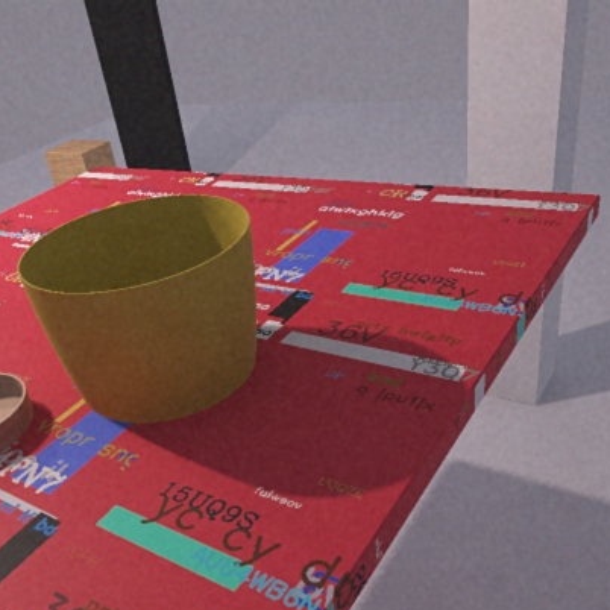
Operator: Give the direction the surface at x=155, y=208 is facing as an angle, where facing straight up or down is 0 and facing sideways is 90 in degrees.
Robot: 88°
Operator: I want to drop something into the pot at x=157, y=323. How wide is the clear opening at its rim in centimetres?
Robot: 20.7cm
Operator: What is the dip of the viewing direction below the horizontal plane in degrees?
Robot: 28°
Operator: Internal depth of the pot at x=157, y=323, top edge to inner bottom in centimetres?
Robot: 13.8cm
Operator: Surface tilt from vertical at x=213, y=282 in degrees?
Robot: 3°
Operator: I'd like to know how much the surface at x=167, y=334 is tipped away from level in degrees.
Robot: 85°
